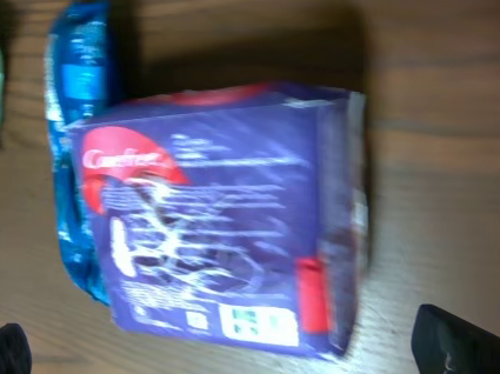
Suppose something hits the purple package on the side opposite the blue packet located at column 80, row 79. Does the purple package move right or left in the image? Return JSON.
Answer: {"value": "left"}
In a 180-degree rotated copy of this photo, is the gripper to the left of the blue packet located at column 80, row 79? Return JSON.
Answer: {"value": "yes"}
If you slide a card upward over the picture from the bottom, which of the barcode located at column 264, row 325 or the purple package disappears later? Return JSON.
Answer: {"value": "the purple package"}
